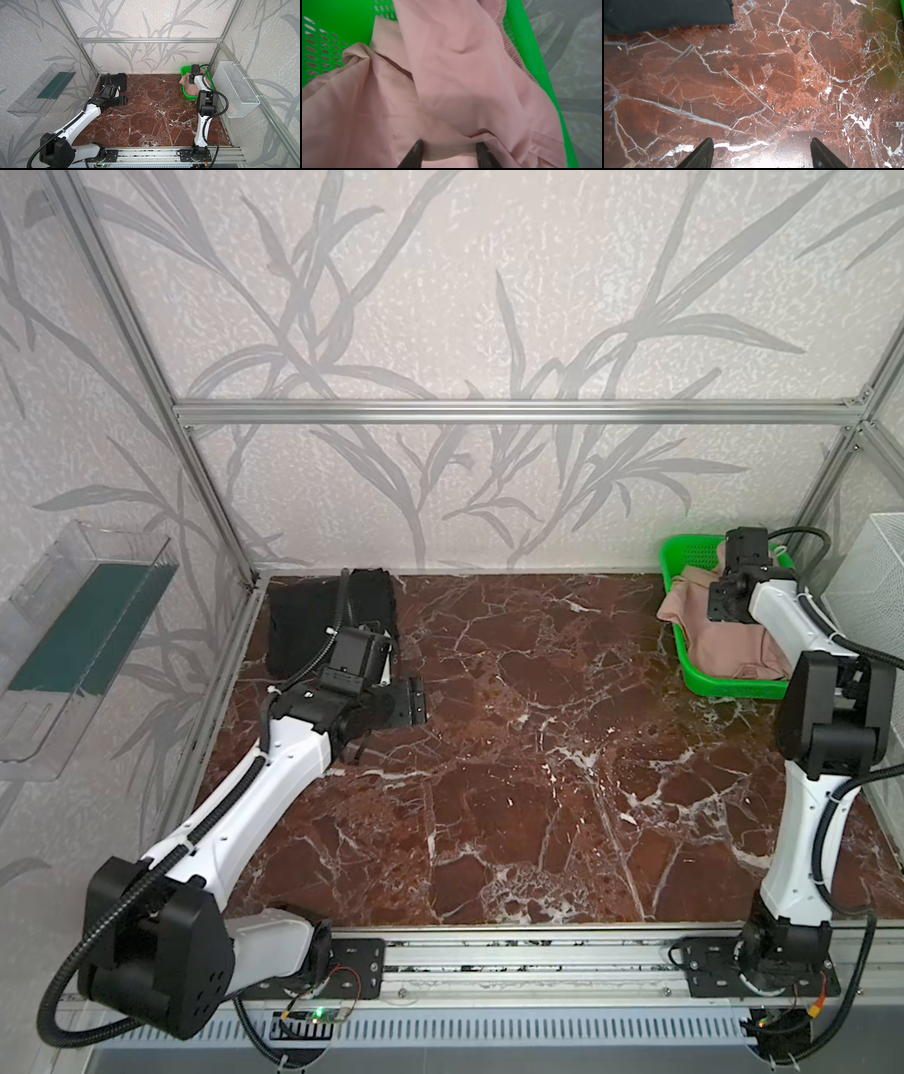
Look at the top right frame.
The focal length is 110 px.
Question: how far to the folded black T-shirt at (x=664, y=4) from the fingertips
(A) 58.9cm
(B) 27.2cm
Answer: (B) 27.2cm

